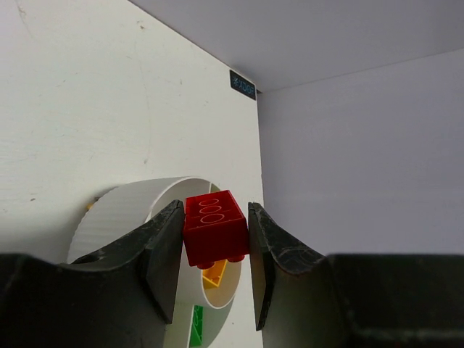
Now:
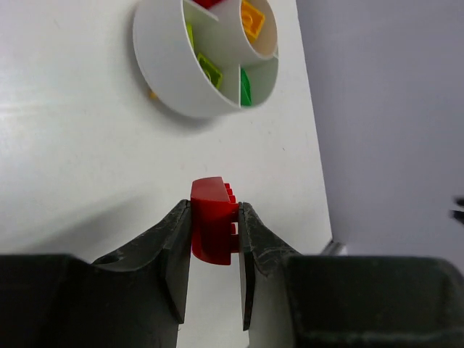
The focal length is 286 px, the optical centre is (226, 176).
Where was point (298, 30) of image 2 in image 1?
[260, 189]
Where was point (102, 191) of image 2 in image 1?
out of view
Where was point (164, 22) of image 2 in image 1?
hidden
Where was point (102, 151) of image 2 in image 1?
out of view
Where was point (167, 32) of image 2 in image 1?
hidden
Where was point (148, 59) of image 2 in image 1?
hidden
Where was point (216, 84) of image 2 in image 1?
hidden
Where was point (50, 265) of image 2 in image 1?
on the gripper
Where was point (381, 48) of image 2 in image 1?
[336, 220]
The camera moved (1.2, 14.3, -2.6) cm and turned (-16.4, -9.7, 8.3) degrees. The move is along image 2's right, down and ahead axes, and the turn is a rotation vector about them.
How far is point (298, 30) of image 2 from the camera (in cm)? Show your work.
Match in image 1: (260, 189)
Lens distortion: small
Corrected for the turn = (260, 189) rotated by (16.4, 9.7, -8.3) degrees = (308, 96)
Disparity in y = 96 - 30 = 66 px
Pixels from centre = 96 - 176 = -80 px
Depth = (focal length * move down - pixels from centre * move ahead) / disparity = (286 * 14.3 - (-80) * (-2.6)) / 66 = (4089.8 - 208) / 66 = 3881.8 / 66 = 58.8 cm
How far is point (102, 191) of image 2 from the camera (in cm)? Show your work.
Match in image 1: out of view, so can't triangulate
Depth: about 26.7 cm
